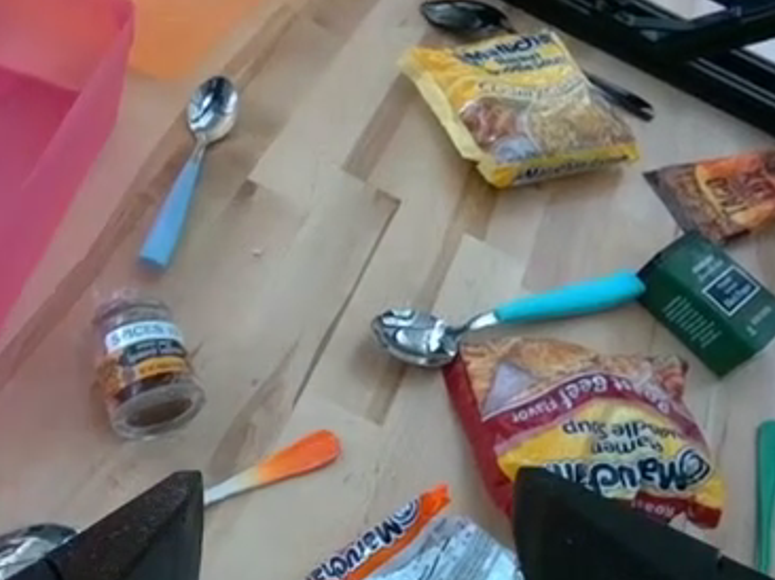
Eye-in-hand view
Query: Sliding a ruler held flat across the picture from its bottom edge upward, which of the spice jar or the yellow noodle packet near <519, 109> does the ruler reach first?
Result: The spice jar.
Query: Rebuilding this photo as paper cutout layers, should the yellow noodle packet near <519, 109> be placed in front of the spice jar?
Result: No.
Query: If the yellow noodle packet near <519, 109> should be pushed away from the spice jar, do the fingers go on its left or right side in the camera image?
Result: Left.
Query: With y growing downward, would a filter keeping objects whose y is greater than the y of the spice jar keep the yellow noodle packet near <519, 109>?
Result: No.
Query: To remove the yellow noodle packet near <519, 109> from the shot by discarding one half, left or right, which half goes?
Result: Right.
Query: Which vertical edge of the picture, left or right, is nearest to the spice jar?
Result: Left.
